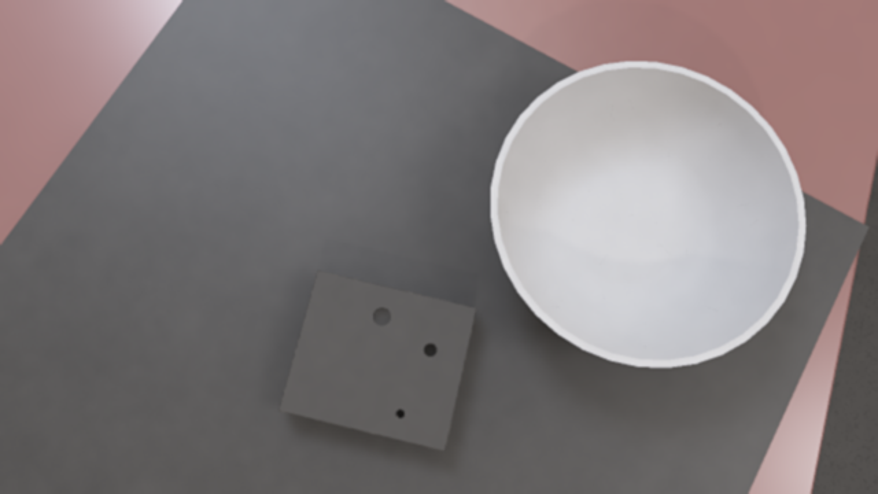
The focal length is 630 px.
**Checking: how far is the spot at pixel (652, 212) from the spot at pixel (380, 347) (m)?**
0.157 m

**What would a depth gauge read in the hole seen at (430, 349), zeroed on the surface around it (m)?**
0.006 m

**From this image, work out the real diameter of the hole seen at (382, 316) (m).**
0.009 m

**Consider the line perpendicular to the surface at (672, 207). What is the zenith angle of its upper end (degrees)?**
2 degrees

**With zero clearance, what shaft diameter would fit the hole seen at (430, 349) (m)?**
0.007 m

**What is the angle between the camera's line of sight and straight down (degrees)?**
12 degrees

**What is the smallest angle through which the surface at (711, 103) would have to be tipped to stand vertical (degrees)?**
24 degrees

